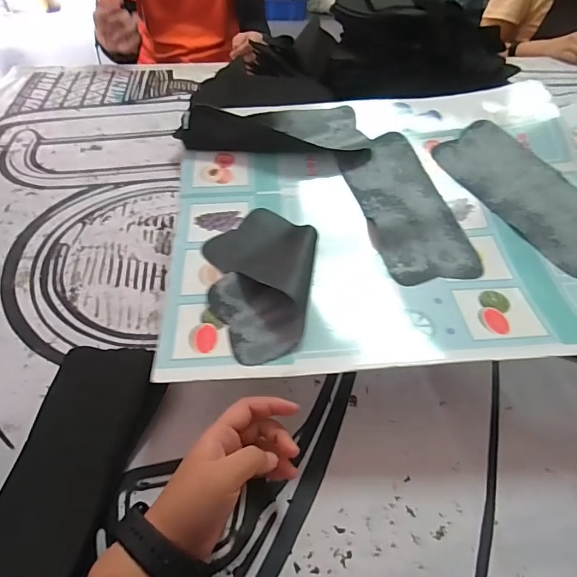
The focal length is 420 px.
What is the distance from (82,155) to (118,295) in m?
0.349

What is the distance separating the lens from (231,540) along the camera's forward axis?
1.105 ft

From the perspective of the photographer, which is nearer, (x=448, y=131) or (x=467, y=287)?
(x=467, y=287)

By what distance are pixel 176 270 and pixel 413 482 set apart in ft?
0.977

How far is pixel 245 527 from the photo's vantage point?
344 mm

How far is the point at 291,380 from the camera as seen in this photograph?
17.23 inches

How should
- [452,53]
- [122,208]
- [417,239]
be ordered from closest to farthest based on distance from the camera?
[417,239] → [122,208] → [452,53]

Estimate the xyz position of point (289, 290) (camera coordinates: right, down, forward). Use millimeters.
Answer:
(1, 2, 377)

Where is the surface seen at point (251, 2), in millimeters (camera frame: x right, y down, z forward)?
(-112, -859, 1268)

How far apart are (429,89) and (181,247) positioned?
566 millimetres

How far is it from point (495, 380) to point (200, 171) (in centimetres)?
40.9

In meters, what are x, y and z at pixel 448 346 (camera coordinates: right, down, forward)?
(0.139, 0.050, 0.366)

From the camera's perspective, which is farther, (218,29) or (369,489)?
(218,29)

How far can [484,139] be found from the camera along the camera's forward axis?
1.738 feet

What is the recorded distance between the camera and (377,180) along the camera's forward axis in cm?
51.0

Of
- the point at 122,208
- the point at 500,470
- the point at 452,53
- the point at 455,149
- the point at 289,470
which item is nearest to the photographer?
the point at 289,470

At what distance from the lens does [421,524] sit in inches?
13.83

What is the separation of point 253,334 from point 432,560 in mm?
230

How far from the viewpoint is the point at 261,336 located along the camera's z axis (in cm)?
37.2

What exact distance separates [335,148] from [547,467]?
40.6 centimetres

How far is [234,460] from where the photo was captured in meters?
0.296

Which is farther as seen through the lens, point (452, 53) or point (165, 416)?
point (452, 53)

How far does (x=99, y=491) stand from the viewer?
329 millimetres
